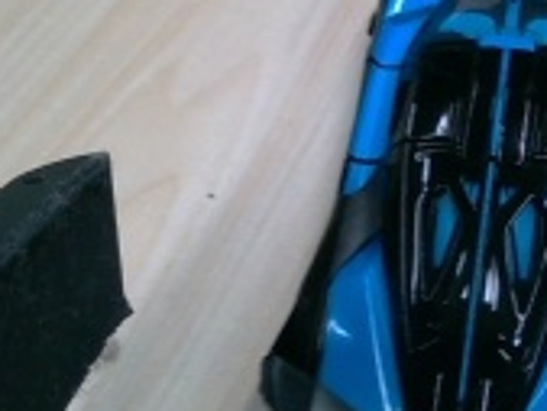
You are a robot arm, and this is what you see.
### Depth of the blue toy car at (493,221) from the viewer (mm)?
128

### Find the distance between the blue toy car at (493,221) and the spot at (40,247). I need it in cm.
8.1

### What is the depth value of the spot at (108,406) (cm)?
16.4

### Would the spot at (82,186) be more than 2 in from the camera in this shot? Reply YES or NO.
YES

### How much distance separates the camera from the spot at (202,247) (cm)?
17.6

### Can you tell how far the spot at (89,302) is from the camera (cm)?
9.2

